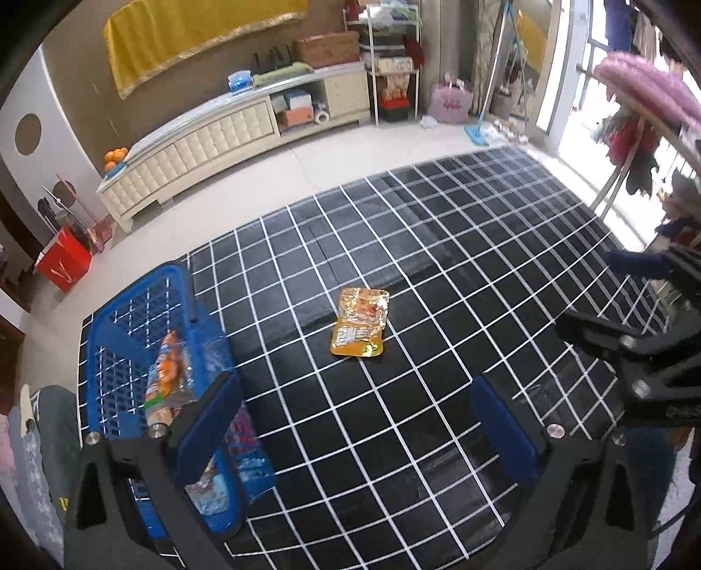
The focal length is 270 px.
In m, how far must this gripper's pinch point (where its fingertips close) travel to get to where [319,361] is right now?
0.16

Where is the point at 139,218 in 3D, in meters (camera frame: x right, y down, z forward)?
(-1.256, -0.444, 1.157)

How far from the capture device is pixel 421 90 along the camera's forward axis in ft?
4.01

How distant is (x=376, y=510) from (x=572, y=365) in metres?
0.28

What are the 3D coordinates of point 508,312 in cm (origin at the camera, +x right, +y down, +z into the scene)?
(18.8, 2.2, 28.7)

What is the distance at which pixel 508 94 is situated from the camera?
1.27 meters

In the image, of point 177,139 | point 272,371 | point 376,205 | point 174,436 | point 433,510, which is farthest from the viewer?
point 177,139

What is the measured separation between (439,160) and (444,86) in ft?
4.05

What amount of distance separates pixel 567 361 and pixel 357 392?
257mm

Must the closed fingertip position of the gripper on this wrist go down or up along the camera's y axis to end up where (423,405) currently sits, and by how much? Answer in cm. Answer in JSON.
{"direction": "down", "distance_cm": 7.6}

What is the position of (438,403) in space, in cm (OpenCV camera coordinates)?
(8.5, 11.0, 24.6)

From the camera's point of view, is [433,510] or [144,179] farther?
[144,179]

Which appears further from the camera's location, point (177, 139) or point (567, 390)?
point (177, 139)

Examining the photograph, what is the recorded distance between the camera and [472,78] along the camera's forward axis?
46.22 inches

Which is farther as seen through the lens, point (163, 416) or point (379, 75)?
point (379, 75)

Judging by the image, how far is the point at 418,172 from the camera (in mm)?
435

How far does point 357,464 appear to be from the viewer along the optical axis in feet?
0.73

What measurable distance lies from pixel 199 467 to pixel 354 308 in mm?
247

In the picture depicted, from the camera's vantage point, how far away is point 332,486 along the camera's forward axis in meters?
0.21

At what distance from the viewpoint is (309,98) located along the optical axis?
1114 millimetres

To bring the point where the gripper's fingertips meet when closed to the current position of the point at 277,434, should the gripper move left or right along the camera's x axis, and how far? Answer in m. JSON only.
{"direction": "left", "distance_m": 0.079}

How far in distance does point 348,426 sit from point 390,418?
0.04 m

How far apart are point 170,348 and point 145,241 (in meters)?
1.21

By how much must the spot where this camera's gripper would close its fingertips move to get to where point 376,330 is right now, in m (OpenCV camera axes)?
(0.024, 0.004, 0.157)

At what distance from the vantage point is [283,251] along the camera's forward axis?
1.197 ft

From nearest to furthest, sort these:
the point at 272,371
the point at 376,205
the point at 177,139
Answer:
the point at 272,371 → the point at 376,205 → the point at 177,139

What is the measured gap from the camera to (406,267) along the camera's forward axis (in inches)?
13.12
